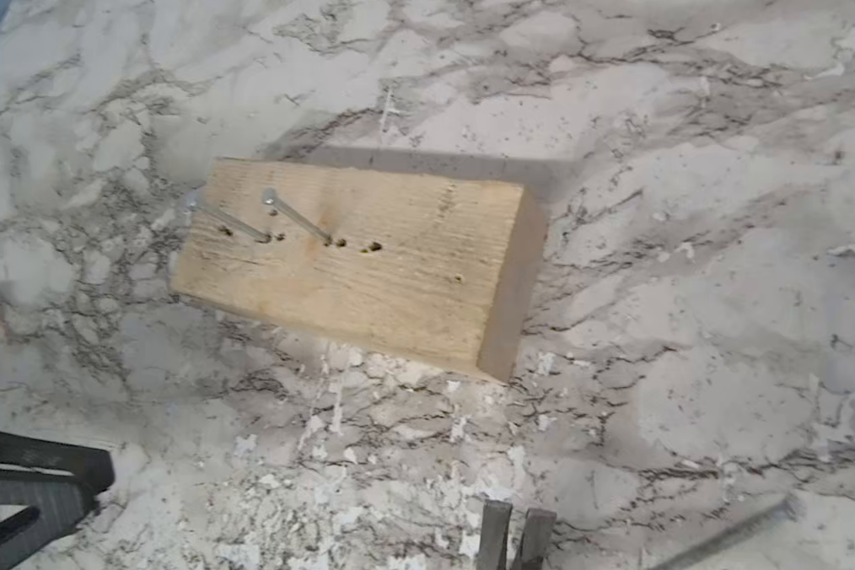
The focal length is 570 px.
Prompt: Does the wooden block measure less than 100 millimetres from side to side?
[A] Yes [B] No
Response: [A]

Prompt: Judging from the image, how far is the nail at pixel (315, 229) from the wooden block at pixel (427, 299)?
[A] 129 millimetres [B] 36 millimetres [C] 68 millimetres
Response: [C]

